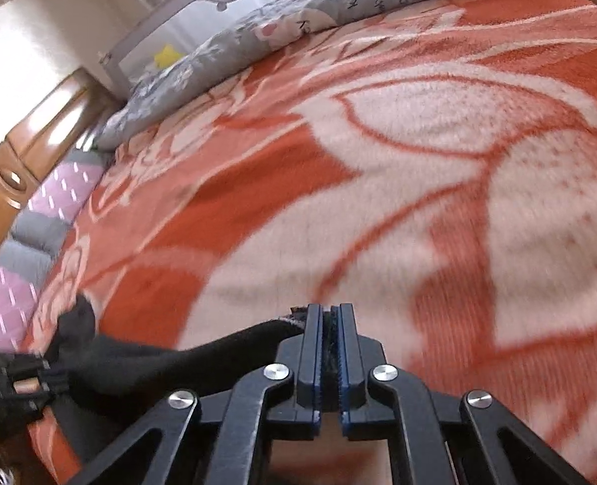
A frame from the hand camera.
Measured from the camera, the closer of the grey quilt at (330,9) and pixel (497,336) is pixel (497,336).
When pixel (90,72) and pixel (543,16) are compared by camera distance, the farther is pixel (90,72).
Pixel (422,107) is at a depth of 31.0 centimetres.
The distance from the camera to pixel (423,66) is 36.0 centimetres.
The photo places pixel (68,158) at a depth of 115.5 centimetres.
From the viewpoint of this photo, pixel (124,250) is 52.7 centimetres away.
The grey quilt at (330,9) and pixel (68,158) are 132.8 centimetres apart.
